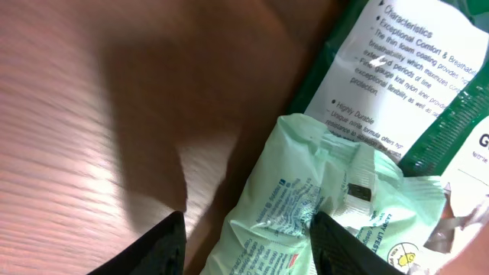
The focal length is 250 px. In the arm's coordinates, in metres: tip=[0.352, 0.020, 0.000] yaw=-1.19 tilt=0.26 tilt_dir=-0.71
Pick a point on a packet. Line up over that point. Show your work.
Packet: at (319, 172)
Where the gripper would land: (244, 225)
Gap right in the picture ~ 0.029 m
Gap up in the picture ~ 0.021 m
Picture right, in the arm's axes = (cos(yaw), sin(yaw)) = (cos(-1.19), sin(-1.19)) = (0.372, -0.928)
Picture up, in the arm's axes = (-sin(yaw), cos(yaw)) = (0.928, 0.372)
Move = gap right * picture right + gap up * picture up = 0.029 * (0.372, -0.928) + 0.021 * (0.928, 0.372) = (0.030, -0.019) m
Goal = tip + move = (0.352, 0.020) + (0.030, -0.019) = (0.382, 0.001) m
Distance to move = sqrt(0.030**2 + (-0.019)**2) = 0.036 m
Already lined up (within 0.02 m)? 0.036 >= 0.02, so no
